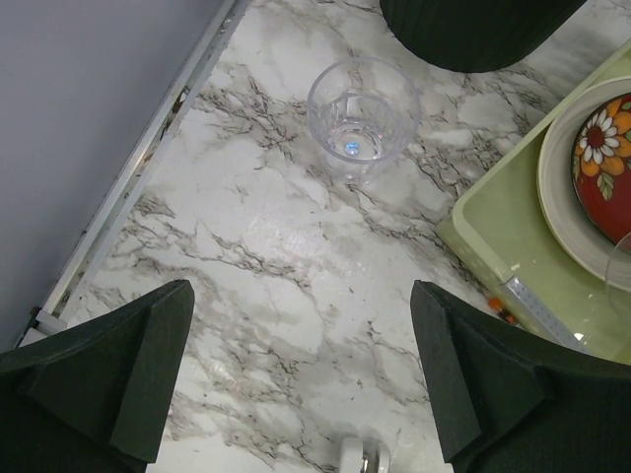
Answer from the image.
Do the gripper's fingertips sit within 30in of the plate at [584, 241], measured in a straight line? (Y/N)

Y

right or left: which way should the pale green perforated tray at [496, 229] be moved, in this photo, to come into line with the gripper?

left

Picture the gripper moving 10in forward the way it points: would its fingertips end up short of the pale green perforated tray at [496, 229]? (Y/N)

N

